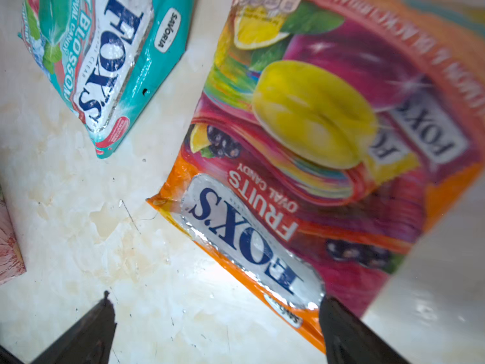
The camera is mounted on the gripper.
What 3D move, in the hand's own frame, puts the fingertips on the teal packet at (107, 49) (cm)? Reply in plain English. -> Roughly 6.6cm left, 9.7cm up and 9.6cm forward.
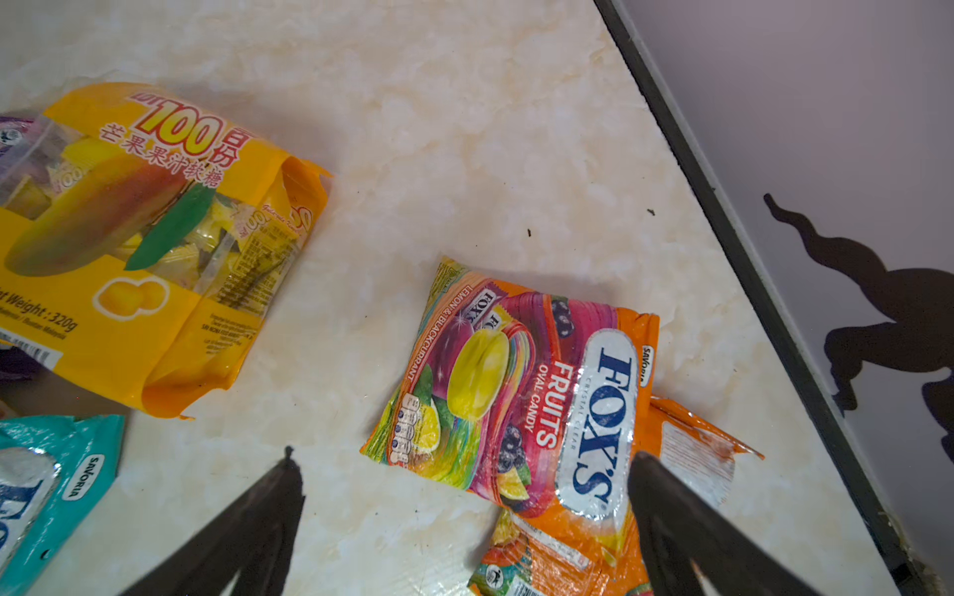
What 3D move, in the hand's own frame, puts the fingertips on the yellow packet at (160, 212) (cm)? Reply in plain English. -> Roughly 16.2cm left, 3.8cm up and 11.8cm forward.
